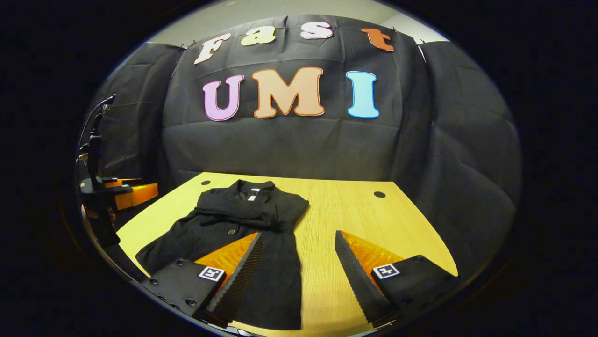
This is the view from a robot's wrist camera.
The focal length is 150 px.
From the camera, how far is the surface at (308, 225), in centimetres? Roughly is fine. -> approximately 44 centimetres
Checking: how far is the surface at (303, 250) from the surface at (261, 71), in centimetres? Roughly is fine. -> approximately 90 centimetres
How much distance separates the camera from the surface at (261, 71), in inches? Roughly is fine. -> approximately 23 inches
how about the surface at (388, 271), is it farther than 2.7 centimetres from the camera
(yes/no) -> yes
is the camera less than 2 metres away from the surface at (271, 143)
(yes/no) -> yes
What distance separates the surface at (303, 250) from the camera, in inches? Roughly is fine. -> approximately 14 inches
